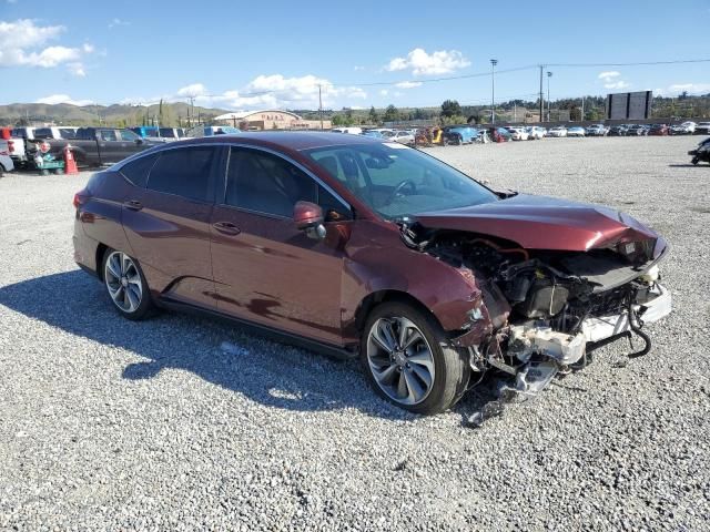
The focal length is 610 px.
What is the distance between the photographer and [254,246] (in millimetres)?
4414

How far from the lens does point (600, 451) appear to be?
334cm

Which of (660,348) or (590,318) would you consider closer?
(590,318)

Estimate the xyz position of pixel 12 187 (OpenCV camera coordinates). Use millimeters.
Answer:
(-10561, -2414, 18766)

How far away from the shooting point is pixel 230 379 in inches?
174

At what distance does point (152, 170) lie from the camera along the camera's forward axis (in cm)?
548

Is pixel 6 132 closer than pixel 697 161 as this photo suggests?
No

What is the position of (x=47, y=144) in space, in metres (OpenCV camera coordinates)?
(-11.37, -4.49, 22.47)

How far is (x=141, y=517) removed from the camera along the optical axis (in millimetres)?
2938

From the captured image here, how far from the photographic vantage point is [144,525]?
2.87 metres

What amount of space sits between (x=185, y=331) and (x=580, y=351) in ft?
11.1

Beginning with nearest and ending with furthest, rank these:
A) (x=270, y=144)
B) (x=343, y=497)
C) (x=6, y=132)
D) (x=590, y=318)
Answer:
(x=343, y=497)
(x=590, y=318)
(x=270, y=144)
(x=6, y=132)

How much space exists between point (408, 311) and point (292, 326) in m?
1.03

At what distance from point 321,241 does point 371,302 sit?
21.1 inches

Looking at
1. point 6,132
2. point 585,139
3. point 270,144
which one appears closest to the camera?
point 270,144

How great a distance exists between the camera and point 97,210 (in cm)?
586

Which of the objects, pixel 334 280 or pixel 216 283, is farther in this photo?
pixel 216 283

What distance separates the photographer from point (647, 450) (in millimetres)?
3326

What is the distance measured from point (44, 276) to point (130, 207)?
2828 millimetres

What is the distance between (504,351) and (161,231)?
10.1 feet

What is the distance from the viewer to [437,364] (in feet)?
11.8

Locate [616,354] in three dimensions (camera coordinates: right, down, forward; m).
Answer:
(1.96, 0.66, 4.57)

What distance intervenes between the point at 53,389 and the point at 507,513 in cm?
328
